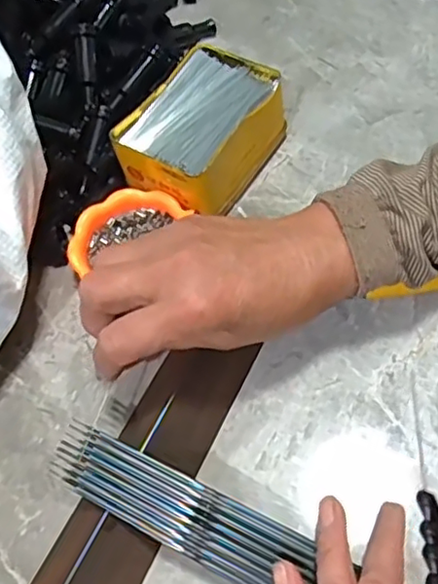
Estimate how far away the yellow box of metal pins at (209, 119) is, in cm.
43.0
